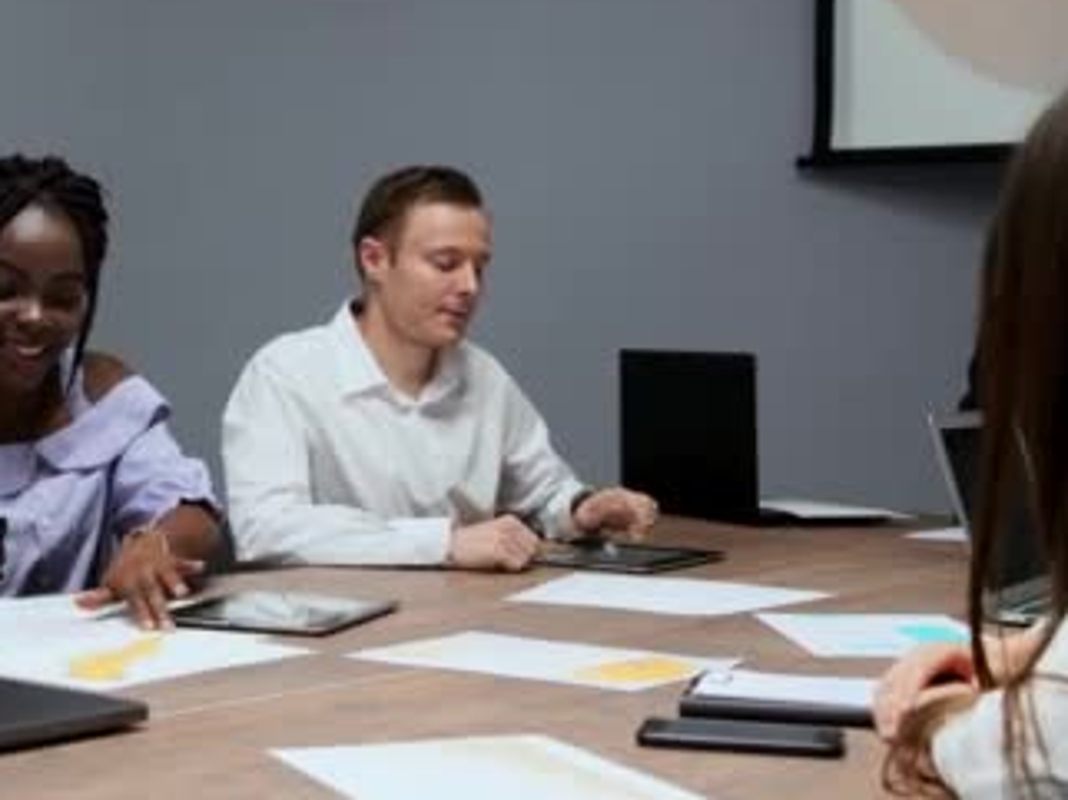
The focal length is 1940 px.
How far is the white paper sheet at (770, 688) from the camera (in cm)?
156.7
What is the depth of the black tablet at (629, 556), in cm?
257.2
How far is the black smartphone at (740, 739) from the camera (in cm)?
141.4
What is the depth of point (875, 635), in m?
1.947
